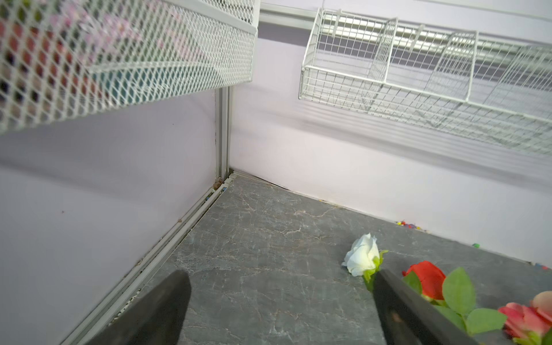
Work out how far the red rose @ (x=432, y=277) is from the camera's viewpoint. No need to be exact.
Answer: 34 cm from the camera.
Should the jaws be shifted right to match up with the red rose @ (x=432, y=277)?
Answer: yes
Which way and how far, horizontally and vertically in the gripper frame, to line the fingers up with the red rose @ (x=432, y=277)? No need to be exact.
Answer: It's 27 cm right and 22 cm down.
